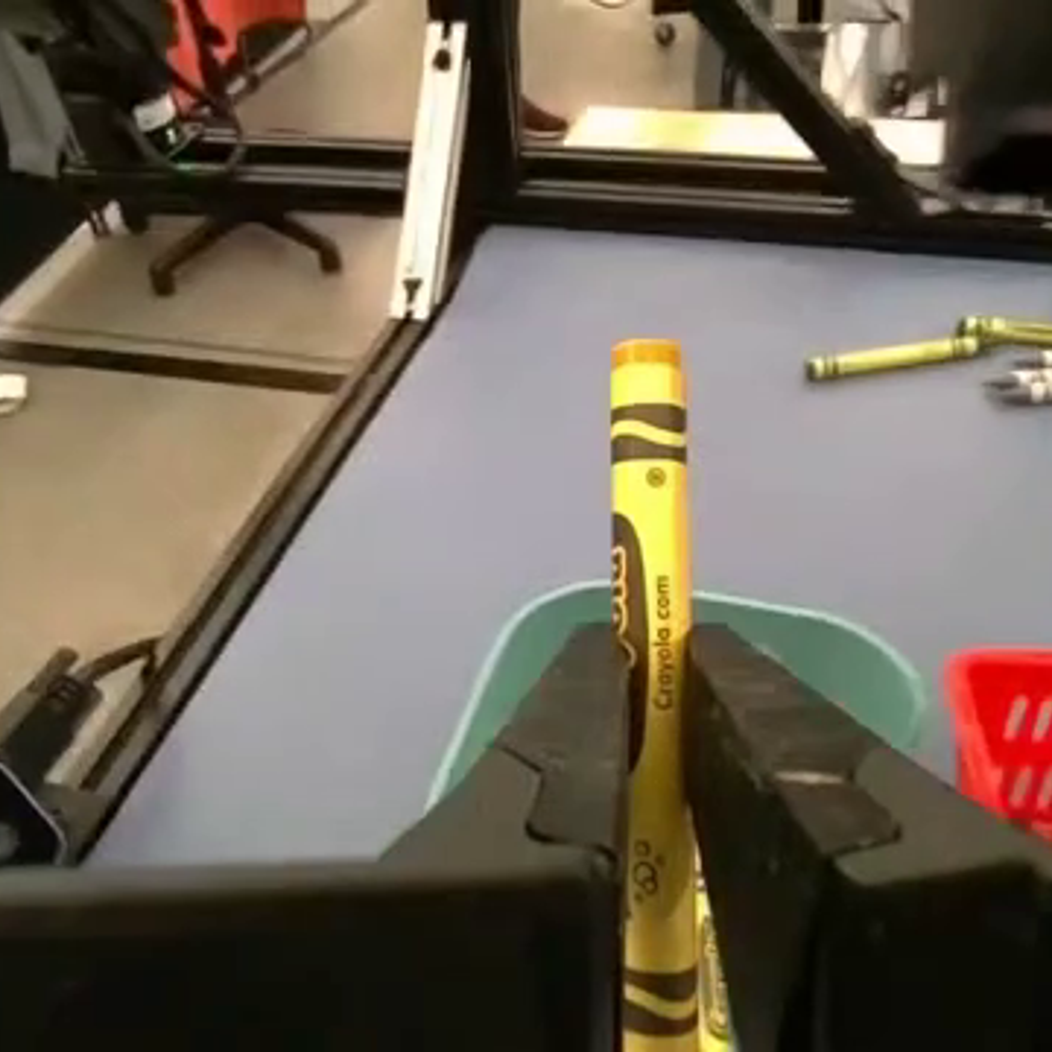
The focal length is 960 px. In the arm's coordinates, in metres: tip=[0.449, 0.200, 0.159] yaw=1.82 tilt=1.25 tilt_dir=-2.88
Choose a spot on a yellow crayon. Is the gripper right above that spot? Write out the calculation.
Yellow crayon: at (653, 594)
Where the gripper would land: (655, 690)
Error right in the image ~ 0.000 m
Error up in the image ~ 0.001 m
Image right, in the arm's axes = (cos(yaw), sin(yaw)) = (cos(1.82), sin(1.82)) = (-0.247, 0.969)
Image up, in the arm's axes = (-sin(yaw), cos(yaw)) = (-0.969, -0.247)
Move = error right * image right + error up * image up = 0.000 * (-0.247, 0.969) + 0.001 * (-0.969, -0.247) = (-0.001, 0.000) m
Goal = tip + move = (0.449, 0.200) + (-0.001, 0.000) = (0.448, 0.200) m
Length of the move = sqrt((-0.001)**2 + 0.000**2) = 0.001 m
Lined up (within 0.02 m)? 0.001 < 0.02, so yes
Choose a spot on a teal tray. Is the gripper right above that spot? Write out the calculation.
Teal tray: at (834, 656)
Where the gripper would land: (655, 690)
Error right in the image ~ 0.052 m
Error up in the image ~ 0.093 m
Image right, in the arm's axes = (cos(yaw), sin(yaw)) = (cos(1.82), sin(1.82)) = (-0.247, 0.969)
Image up, in the arm's axes = (-sin(yaw), cos(yaw)) = (-0.969, -0.247)
Move = error right * image right + error up * image up = 0.052 * (-0.247, 0.969) + 0.093 * (-0.969, -0.247) = (-0.103, 0.027) m
Goal = tip + move = (0.449, 0.200) + (-0.103, 0.027) = (0.346, 0.227) m
Length of the move = sqrt((-0.103)**2 + 0.027**2) = 0.106 m
Lined up (within 0.02 m)? 0.106 >= 0.02, so no
